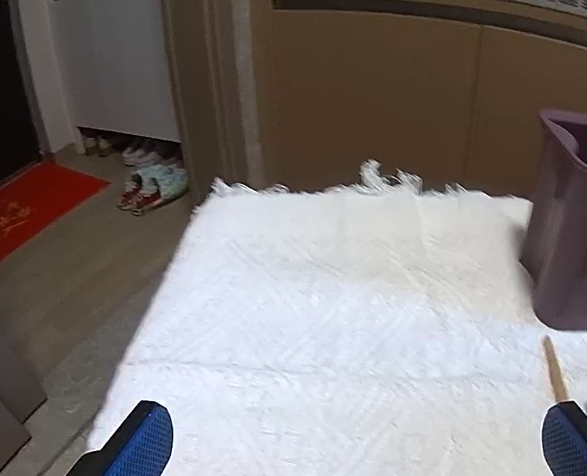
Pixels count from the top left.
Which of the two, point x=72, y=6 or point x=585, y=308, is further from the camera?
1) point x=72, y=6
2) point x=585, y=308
1
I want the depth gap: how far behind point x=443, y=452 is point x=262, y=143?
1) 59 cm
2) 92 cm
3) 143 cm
2
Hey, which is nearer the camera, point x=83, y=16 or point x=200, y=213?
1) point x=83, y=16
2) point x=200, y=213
2
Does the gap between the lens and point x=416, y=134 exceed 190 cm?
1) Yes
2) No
2
